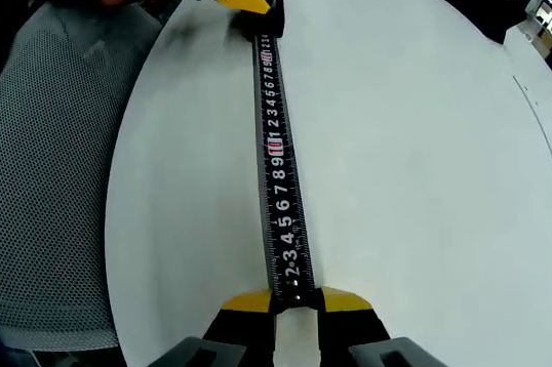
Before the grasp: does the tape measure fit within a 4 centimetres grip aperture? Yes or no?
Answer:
yes
